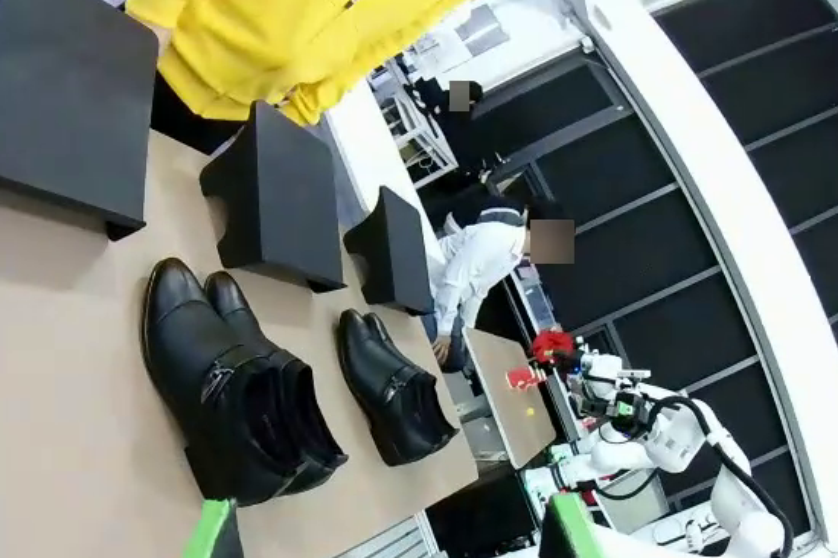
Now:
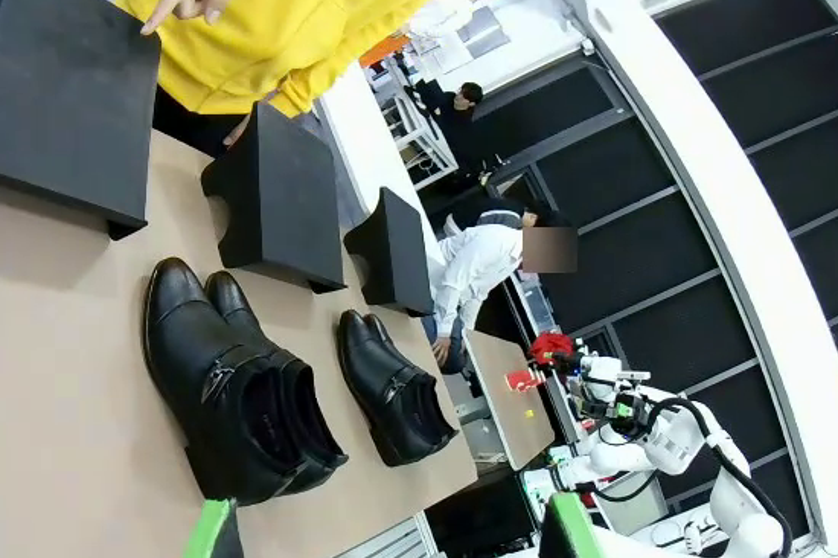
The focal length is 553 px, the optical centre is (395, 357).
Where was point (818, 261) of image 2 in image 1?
[819, 258]
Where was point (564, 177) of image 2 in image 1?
[564, 175]
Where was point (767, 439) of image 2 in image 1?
[767, 437]
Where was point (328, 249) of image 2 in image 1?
[327, 248]
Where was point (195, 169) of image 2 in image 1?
[194, 170]
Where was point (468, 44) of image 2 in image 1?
[467, 43]
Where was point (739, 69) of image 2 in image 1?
[739, 66]
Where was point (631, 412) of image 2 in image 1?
[631, 410]
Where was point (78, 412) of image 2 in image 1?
[78, 413]
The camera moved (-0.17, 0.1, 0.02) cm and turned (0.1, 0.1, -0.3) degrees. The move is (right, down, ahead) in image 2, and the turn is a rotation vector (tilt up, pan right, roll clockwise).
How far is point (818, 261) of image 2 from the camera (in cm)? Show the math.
Match in image 1: (819, 258)
Lens distortion: too large to triangulate
Depth by eye ≈ 349.0 cm
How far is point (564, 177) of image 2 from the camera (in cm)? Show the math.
Match in image 1: (564, 175)
Lens distortion: too large to triangulate
Depth by eye ≈ 470.2 cm
